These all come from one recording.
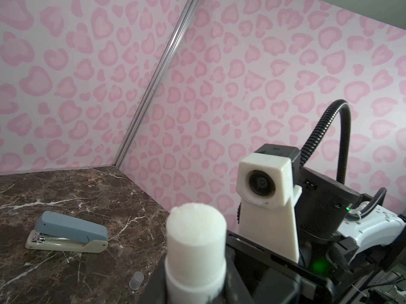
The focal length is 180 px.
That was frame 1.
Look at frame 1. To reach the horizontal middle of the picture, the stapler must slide right.
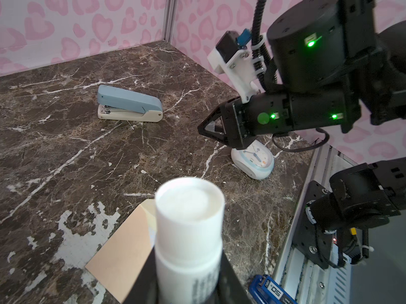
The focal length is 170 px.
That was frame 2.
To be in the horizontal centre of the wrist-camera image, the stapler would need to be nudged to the right.
